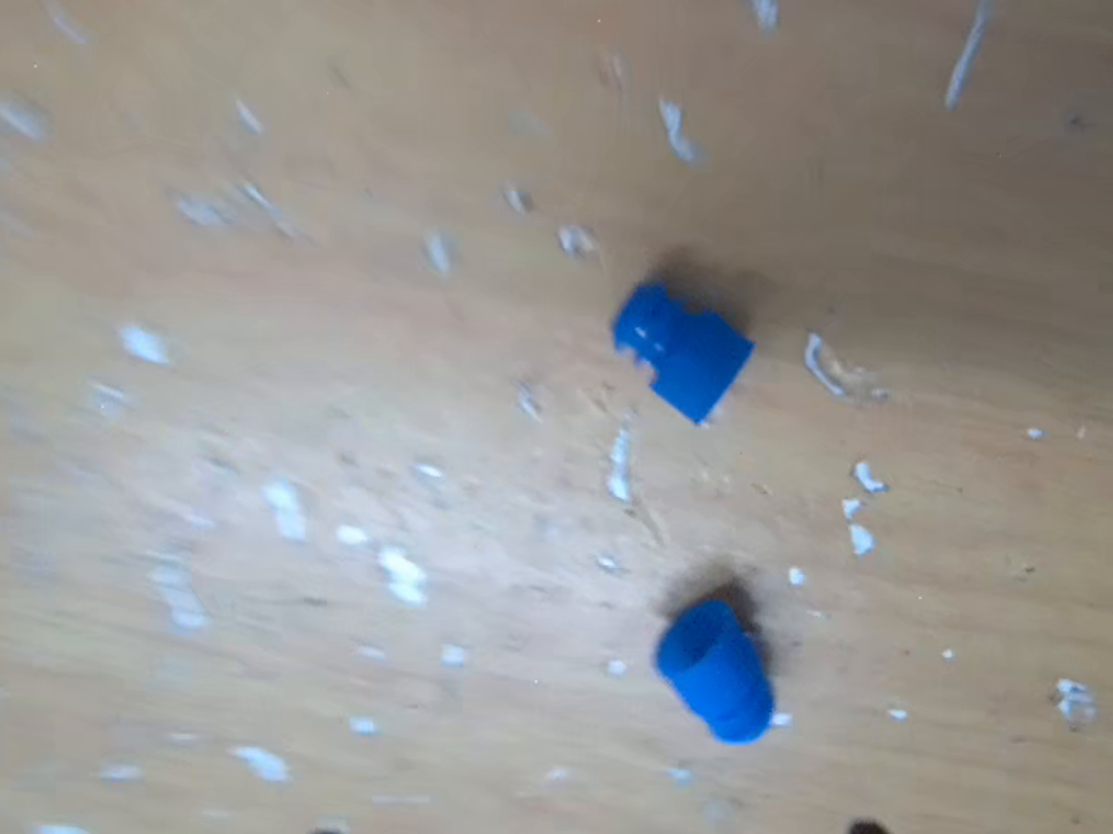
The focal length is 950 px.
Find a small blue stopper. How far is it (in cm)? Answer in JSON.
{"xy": [690, 346], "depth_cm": 15.1}
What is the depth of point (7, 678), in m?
0.188
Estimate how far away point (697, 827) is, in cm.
17.9
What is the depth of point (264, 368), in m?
0.167
